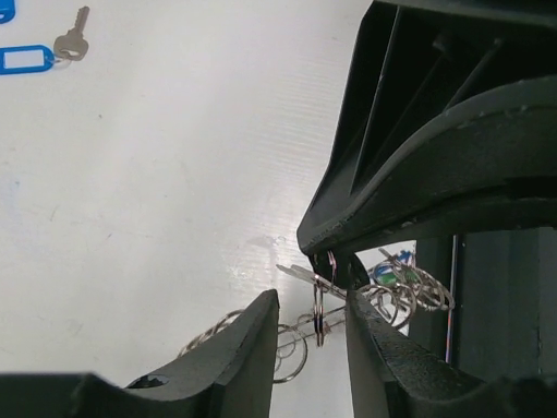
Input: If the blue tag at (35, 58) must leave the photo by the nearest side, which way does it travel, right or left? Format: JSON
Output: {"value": "left"}
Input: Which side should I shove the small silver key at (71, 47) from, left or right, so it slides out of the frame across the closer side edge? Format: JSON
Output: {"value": "right"}
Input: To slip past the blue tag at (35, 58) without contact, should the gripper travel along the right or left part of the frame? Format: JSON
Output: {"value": "right"}
